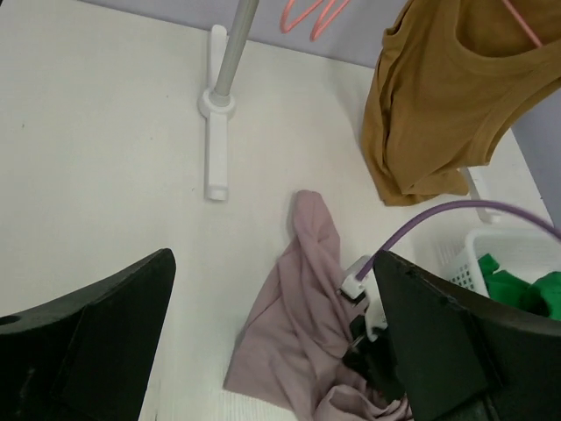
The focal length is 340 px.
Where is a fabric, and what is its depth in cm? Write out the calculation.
Position in the image: (460, 70)
Edges: (367, 102), (537, 102)
Size in pixels = 537 - 367 = 170 px
Physical size ≈ 26.6 cm
Distance = focal length · physical size / size in pixels = 340 · 26.6 / 170 = 53.2 cm
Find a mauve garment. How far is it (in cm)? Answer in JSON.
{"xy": [285, 364], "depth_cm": 44.7}
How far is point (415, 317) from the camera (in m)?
0.106
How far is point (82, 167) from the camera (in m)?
0.479
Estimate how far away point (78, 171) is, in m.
0.474
